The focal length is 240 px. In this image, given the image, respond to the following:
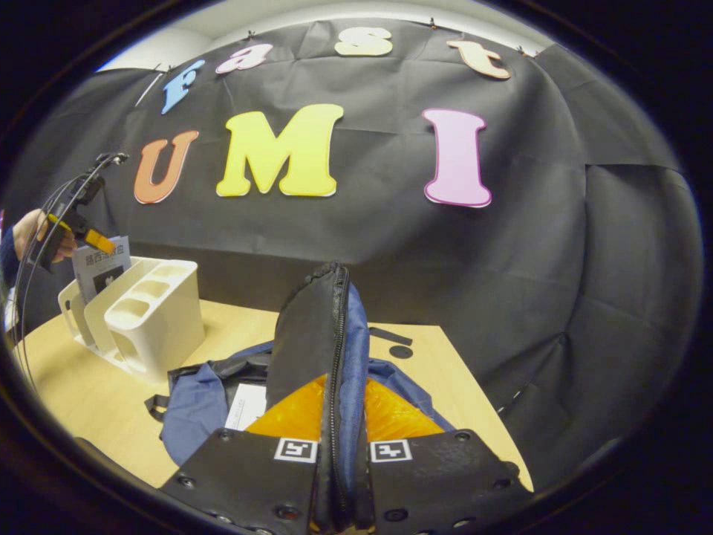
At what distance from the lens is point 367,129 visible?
0.528m

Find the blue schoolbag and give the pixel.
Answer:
[316, 350]

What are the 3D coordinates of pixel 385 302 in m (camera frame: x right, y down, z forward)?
(0.077, 0.101, 0.636)

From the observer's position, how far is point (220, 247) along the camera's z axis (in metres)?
0.630

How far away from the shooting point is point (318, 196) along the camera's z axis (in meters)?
0.580

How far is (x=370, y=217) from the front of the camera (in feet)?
1.868

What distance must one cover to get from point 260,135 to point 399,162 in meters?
0.395

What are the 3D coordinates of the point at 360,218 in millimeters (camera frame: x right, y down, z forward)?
(11, -135, 574)

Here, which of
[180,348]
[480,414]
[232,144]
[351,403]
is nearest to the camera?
[351,403]

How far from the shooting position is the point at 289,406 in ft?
0.303

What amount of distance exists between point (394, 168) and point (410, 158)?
48 mm

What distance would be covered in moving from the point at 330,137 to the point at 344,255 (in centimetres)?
35.4

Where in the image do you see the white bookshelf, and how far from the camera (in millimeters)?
(156,322), 282 millimeters

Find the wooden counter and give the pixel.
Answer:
[85, 394]

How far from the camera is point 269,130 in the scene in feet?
1.821

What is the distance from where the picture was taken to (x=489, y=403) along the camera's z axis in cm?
33.8

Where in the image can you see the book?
[102, 273]

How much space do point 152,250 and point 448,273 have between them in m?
0.966

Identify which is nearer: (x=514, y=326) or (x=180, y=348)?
(x=180, y=348)

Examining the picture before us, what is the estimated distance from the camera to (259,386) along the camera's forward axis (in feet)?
1.139

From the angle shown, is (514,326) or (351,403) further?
(514,326)
